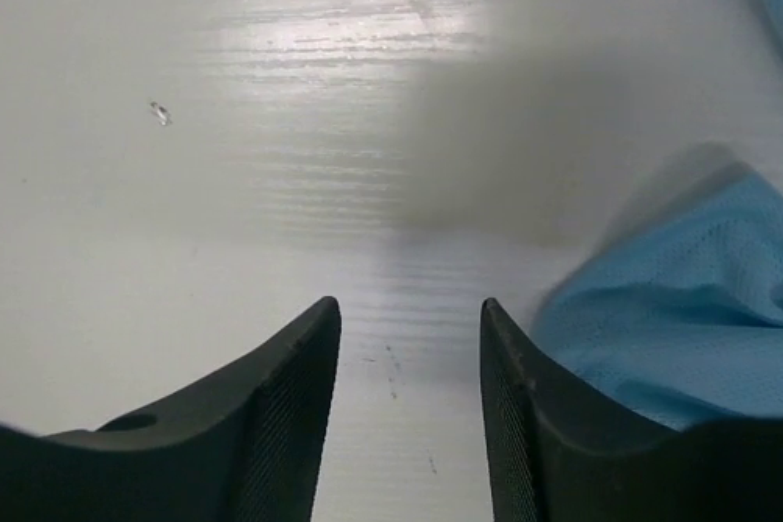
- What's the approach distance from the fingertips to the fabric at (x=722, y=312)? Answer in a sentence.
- In the pointing direction, the distance still to close between the jaws and the fabric at (x=722, y=312) is 10 millimetres.
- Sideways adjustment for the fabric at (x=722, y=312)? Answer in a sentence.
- Centering the tool tip on the fabric at (x=722, y=312) calls for a sideways translation of 87 millimetres right.
